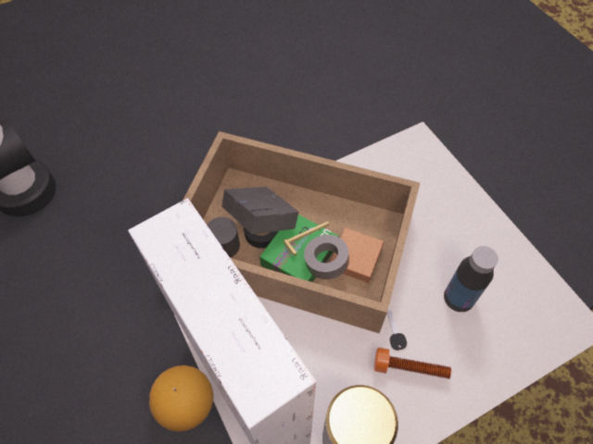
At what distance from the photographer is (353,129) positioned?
34.90 inches

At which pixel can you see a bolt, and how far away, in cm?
(408, 364), 65.8 cm

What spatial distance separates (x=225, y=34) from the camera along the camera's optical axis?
1011 millimetres

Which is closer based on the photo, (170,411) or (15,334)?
(170,411)

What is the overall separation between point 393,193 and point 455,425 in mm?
313

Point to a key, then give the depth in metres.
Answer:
(396,336), 0.696 metres

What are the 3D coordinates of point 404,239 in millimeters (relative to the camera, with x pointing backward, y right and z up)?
(-690, 139, -22)

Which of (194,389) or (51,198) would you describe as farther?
(51,198)

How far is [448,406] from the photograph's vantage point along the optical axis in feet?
2.144

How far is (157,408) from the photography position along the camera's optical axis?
0.600 m

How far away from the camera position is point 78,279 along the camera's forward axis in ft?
2.454

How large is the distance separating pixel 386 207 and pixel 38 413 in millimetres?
537

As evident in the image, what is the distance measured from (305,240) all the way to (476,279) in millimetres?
231

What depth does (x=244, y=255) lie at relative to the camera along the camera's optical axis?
0.760 metres

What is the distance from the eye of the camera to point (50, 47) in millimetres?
996

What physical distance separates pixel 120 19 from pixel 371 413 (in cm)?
87.2

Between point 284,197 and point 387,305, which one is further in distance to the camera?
point 284,197

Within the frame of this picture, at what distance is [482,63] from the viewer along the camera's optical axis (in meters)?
0.966

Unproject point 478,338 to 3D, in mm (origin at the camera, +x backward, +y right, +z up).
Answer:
(-698, 238, -152)
